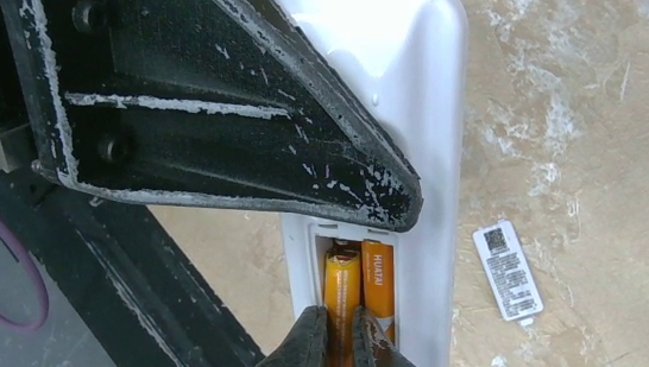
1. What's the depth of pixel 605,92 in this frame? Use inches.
about 11.0 in
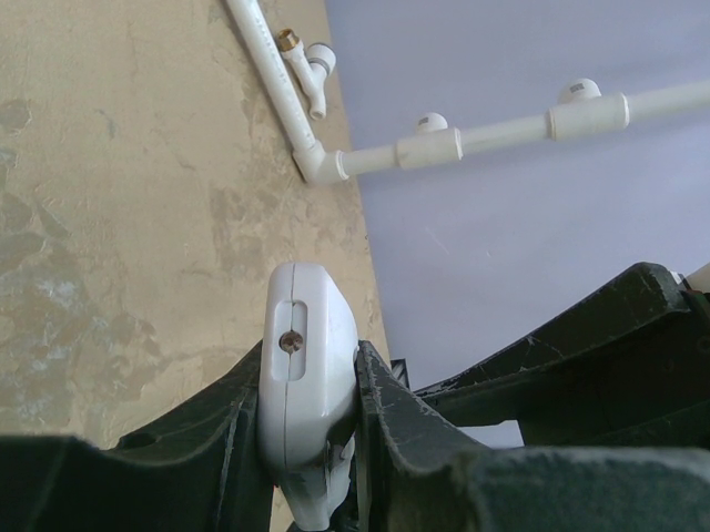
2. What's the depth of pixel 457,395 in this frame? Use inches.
about 7.3 in
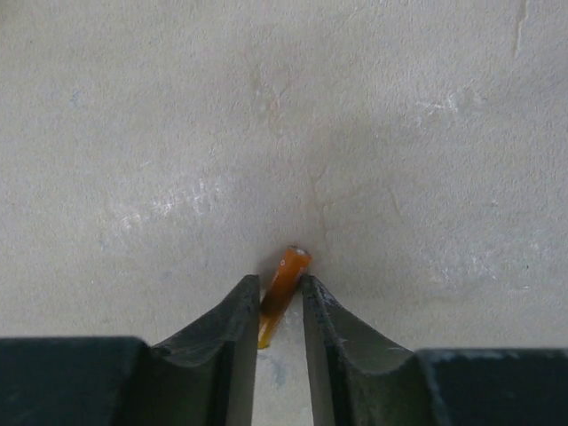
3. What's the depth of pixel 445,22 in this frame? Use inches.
about 5.0 in
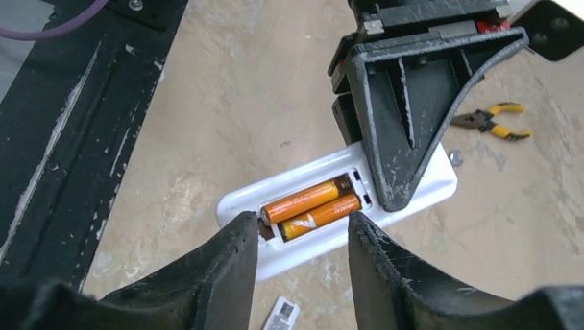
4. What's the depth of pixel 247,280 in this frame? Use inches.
about 4.7 in
